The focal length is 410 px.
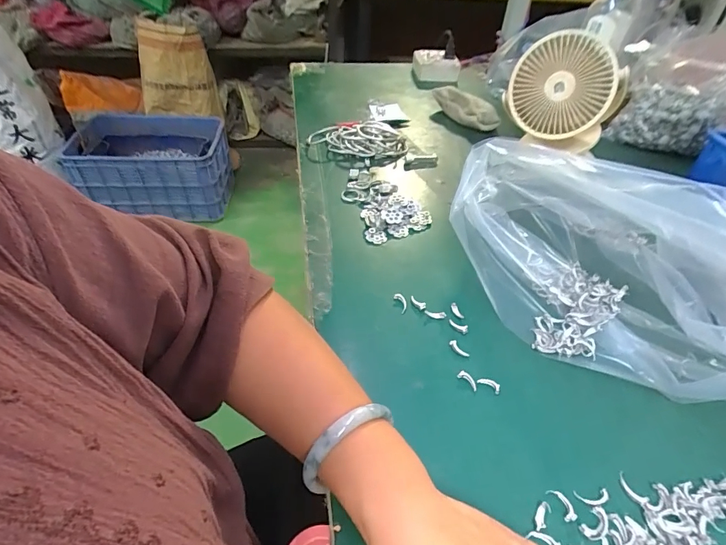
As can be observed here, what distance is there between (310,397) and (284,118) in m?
1.77

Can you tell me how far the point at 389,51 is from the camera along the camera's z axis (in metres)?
1.54

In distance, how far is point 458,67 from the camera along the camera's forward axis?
0.88 metres

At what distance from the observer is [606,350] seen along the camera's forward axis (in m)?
0.38

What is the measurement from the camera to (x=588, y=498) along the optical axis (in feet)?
0.96

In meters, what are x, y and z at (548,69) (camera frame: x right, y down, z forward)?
(0.262, -0.287, 0.574)

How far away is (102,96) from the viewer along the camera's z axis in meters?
1.62

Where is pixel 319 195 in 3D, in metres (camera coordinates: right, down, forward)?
(-0.060, -0.105, 0.555)

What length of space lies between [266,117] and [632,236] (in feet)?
5.75

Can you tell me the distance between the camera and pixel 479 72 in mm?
909

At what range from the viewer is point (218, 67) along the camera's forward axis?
5.768 ft

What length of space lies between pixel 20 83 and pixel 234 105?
74.2 cm

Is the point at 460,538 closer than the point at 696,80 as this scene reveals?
Yes

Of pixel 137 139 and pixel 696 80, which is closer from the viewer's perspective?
pixel 696 80

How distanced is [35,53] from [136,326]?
185.1 centimetres

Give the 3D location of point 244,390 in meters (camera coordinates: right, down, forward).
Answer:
(-0.077, 0.076, 0.263)

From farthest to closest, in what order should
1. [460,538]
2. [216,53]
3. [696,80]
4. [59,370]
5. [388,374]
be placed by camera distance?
[216,53], [696,80], [388,374], [460,538], [59,370]

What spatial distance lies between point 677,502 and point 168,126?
5.734 ft

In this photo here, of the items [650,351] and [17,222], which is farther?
[650,351]

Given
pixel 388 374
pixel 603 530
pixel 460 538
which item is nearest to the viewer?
pixel 460 538

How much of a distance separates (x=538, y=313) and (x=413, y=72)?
70.3cm

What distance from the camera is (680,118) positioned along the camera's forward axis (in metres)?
0.64

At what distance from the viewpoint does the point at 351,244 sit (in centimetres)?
48.4
